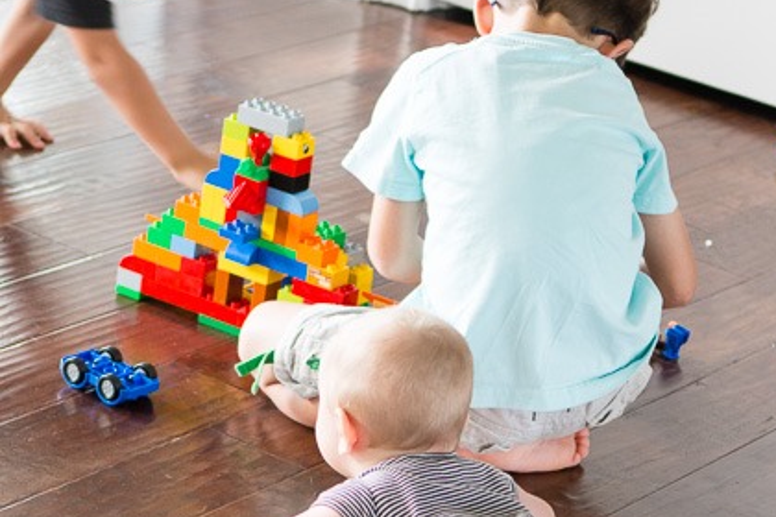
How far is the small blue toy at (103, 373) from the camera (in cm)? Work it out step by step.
Opposite edges: (62, 357), (150, 399)
Physical size ≈ 9.7 cm
Size in the image = √((150 - 62)² + (399 - 357)²) = 98 px
Focal length ≈ 3460 px
Depth = focal length · physical size / size in the image = 3460 · 9.7 / 98 = 342.5 cm
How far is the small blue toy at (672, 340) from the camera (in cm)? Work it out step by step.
Opposite edges: (680, 324), (661, 361)
Physical size ≈ 4.7 cm
Size in the image = √((680 - 661)² + (361 - 324)²) = 42 px
Depth = focal length · physical size / size in the image = 3460 · 4.7 / 42 = 387.2 cm
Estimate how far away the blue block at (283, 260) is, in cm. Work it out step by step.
Opposite edges: (256, 248), (306, 272)
Physical size ≈ 6.0 cm
Size in the image = √((306 - 256)² + (272 - 248)²) = 55 px
Depth = focal length · physical size / size in the image = 3460 · 6.0 / 55 = 377.5 cm
